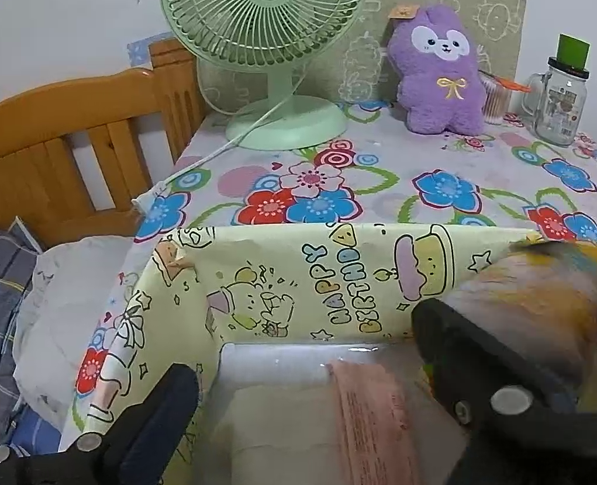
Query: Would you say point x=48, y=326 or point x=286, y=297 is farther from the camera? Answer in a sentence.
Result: Between point x=48, y=326 and point x=286, y=297, the more distant from the lens is point x=48, y=326.
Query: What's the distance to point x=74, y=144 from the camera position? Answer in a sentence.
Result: The distance from the camera to point x=74, y=144 is 0.615 m.
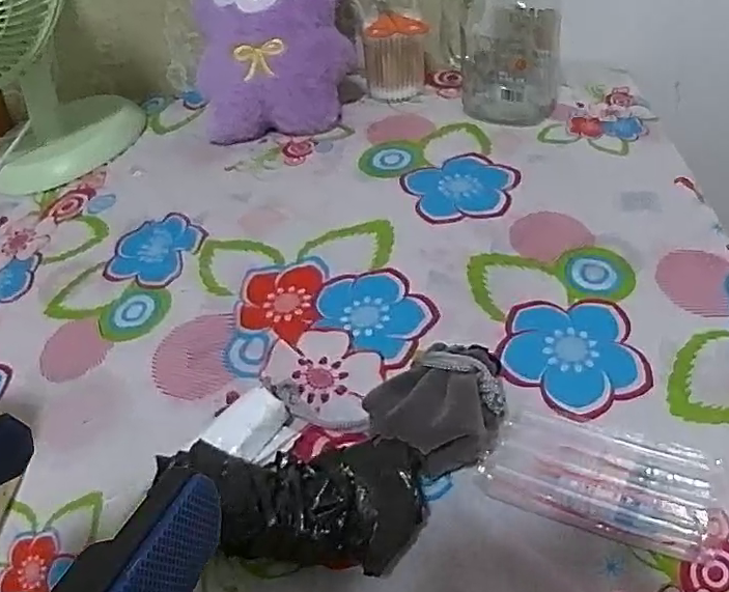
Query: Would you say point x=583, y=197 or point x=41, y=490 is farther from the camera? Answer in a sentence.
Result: Between point x=583, y=197 and point x=41, y=490, the more distant from the lens is point x=583, y=197.
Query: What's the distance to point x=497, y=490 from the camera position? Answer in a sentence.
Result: The distance from the camera to point x=497, y=490 is 0.264 m.
